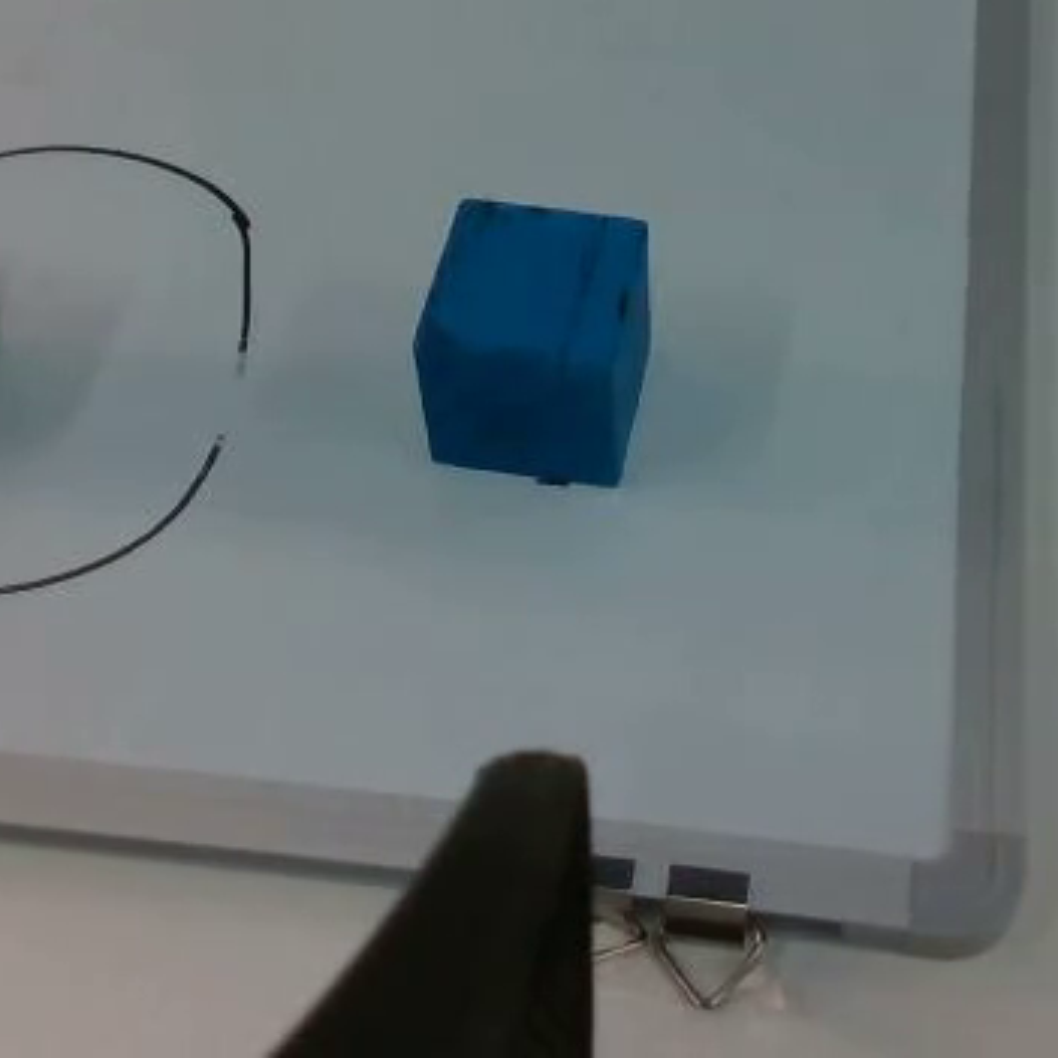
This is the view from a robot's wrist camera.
To blur out the metal clip for privacy, which half of the image should I blur, left or right? Return JSON.
=> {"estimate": "right"}
Someone behind the camera has a finger on the blue cube @ (538, 339). Should I tell them to slide it left or right to reach the metal clip? Return JSON.
=> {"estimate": "right"}
Which has less clearance from the photo's bottom edge, the metal clip or the blue cube @ (538, 339)? Return JSON.
=> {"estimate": "the metal clip"}
